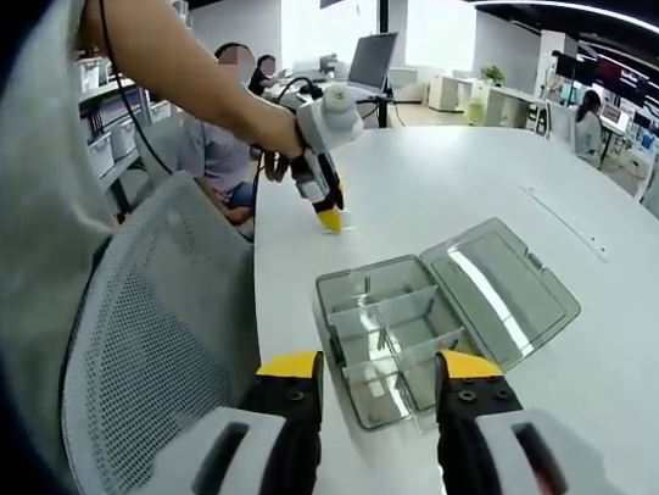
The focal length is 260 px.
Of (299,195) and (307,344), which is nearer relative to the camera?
(307,344)

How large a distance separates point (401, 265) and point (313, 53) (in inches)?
163.13

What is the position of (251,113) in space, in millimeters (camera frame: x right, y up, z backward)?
(-97, 153, -262)

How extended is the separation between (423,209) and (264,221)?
0.909 ft

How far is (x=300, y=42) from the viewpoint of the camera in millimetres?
2996

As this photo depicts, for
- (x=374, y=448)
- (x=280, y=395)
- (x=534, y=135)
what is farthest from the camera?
(x=534, y=135)

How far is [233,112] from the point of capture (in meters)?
0.255

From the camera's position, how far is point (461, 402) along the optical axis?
0.064 m

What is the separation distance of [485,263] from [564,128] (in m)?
2.037

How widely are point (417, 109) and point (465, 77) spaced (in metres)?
1.166

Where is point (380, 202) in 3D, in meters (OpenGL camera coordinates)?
(0.090, 0.079, -0.447)

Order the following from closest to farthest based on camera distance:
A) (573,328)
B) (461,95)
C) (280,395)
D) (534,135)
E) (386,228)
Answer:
(280,395) < (573,328) < (386,228) < (534,135) < (461,95)

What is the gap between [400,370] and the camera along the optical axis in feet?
0.730

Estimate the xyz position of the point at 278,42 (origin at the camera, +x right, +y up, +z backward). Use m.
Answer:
(-0.939, 3.096, -2.961)

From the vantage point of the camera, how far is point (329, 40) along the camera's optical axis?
3008 mm

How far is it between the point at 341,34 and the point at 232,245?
163.21 inches

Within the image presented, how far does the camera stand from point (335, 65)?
234.8 cm

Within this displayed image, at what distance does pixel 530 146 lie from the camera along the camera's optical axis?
68.6 centimetres

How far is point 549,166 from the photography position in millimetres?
562

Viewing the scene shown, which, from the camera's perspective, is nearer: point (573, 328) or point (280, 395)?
point (280, 395)

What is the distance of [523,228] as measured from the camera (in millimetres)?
358

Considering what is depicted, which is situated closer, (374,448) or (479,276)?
(374,448)

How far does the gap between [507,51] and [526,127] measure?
70.90 inches
